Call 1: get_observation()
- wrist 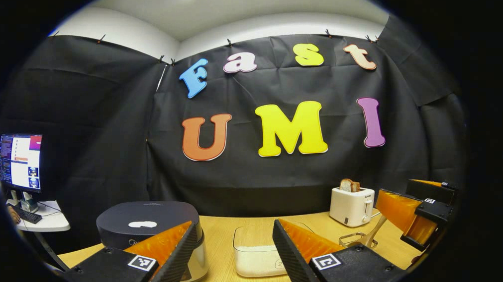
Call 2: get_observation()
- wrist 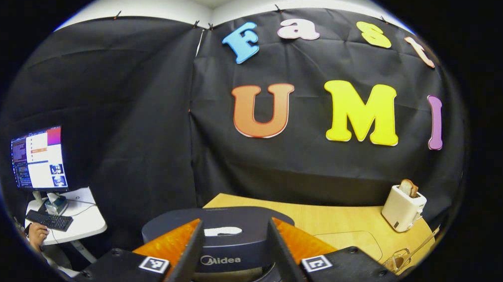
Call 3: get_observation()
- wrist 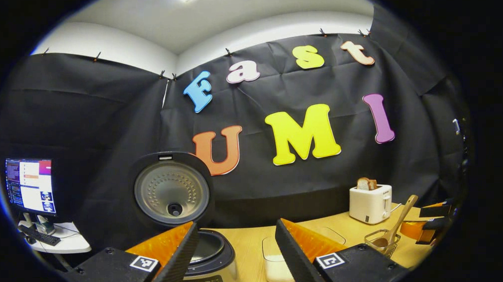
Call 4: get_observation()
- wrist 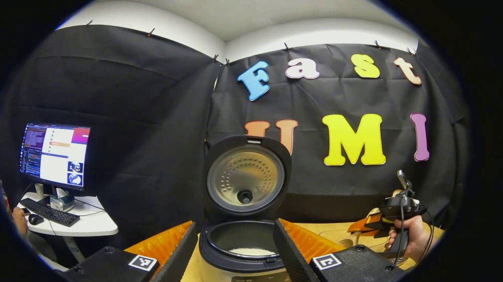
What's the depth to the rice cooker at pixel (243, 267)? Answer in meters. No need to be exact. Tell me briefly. Depth: 0.16 metres.
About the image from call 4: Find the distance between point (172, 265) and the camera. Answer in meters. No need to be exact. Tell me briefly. Maybe 0.06 metres.
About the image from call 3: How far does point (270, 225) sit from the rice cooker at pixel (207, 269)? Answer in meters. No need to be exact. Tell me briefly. Looks like 0.60 metres.
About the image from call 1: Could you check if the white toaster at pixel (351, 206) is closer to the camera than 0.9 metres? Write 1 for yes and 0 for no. 1
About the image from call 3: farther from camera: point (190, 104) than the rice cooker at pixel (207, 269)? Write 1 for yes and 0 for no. 1
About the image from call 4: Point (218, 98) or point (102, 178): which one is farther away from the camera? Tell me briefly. Point (218, 98) sits farther back.
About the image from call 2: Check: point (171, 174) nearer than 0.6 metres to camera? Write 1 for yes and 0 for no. 0
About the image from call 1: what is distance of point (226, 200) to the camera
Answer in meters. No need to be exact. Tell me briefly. It's about 0.73 metres away.
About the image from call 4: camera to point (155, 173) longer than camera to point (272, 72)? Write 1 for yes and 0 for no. 0
